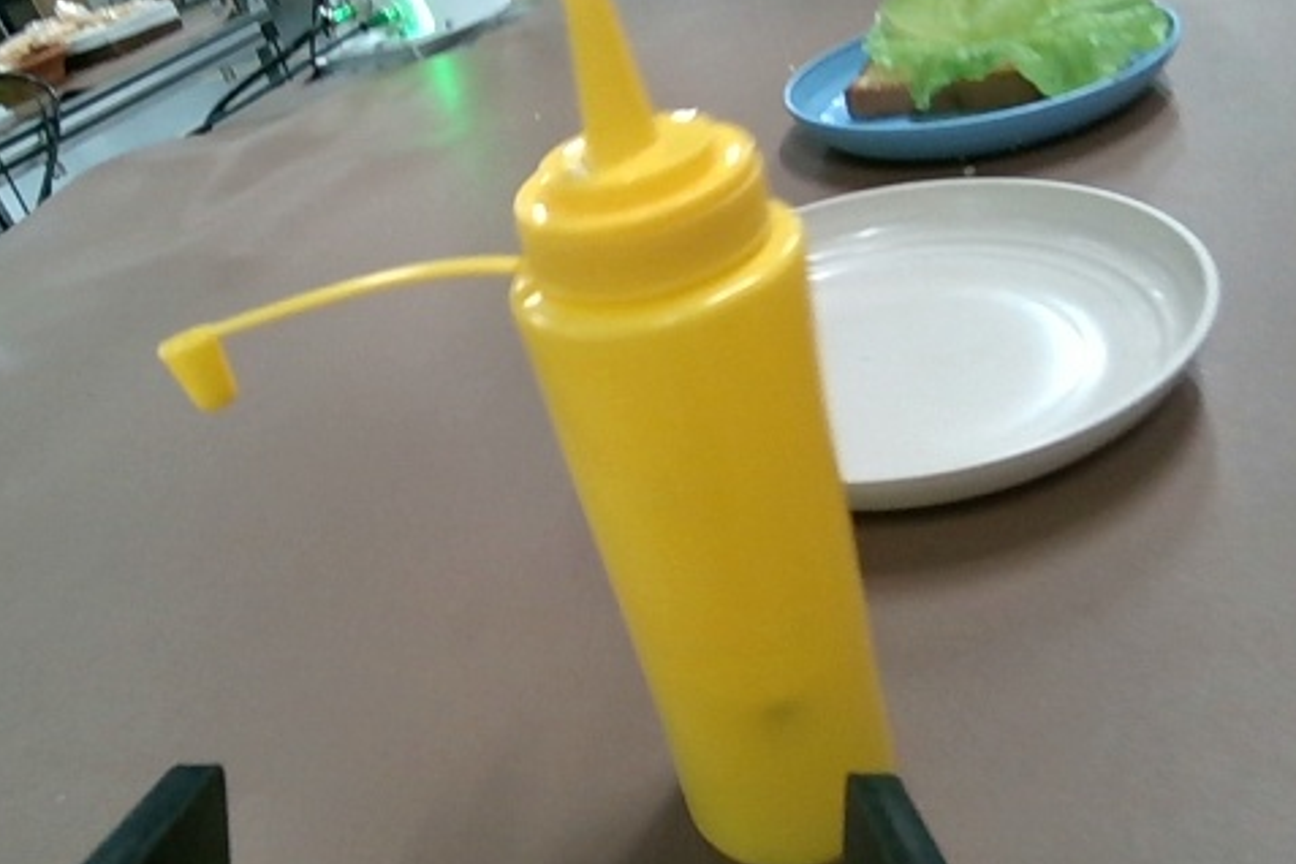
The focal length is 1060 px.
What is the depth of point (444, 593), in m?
0.33
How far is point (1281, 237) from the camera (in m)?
0.37
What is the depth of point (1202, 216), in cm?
39.9
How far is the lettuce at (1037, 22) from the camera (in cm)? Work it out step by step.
Actual size ≈ 14.9 cm
Edges: (867, 38), (1164, 11)
Size in pixels = √((1164 - 867)² + (38 - 11)²) = 298 px
Distance = focal length × actual size / size in pixels = 1060 × 14.9 / 298 = 53.0 cm
